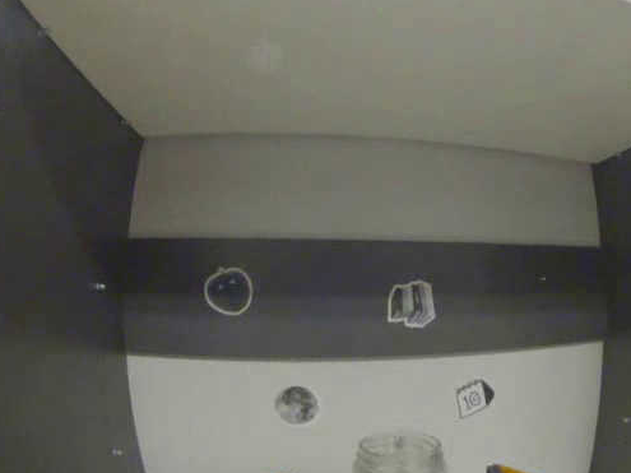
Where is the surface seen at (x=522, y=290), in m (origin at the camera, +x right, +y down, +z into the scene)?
(0.204, 0.059, 0.364)

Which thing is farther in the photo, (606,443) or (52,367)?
(606,443)

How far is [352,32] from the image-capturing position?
22.9 centimetres

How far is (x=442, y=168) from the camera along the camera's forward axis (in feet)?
1.26

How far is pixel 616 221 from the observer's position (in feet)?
1.16

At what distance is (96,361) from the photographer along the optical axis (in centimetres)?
28.3

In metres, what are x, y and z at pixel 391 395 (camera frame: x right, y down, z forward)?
(0.066, 0.165, 0.341)

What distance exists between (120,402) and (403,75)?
15.17 inches

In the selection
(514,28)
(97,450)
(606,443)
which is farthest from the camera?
(606,443)

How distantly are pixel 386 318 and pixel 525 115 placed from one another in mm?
244

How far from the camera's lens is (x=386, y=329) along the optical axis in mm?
352

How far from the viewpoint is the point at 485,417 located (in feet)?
1.12

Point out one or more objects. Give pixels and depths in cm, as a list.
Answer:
- white cabinet shelf [214,441]: 32.7 cm

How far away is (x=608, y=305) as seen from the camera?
0.36m

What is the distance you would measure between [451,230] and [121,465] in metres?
0.40

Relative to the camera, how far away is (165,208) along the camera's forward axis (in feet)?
1.19

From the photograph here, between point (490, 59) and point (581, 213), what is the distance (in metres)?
0.26

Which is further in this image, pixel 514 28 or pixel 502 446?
pixel 502 446
